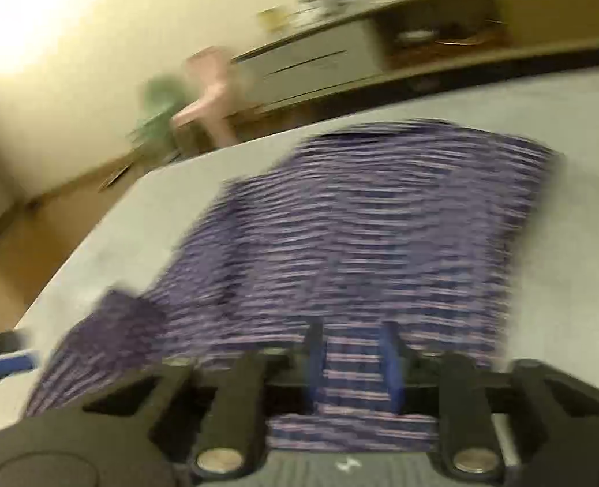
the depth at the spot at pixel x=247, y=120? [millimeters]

2476 mm

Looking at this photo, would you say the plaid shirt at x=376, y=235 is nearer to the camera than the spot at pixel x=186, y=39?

yes

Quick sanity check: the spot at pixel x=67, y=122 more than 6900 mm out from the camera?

no

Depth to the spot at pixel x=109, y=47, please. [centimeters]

257.5 cm

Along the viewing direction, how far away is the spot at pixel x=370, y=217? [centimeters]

37.8 cm

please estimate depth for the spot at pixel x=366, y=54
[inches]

63.5 in

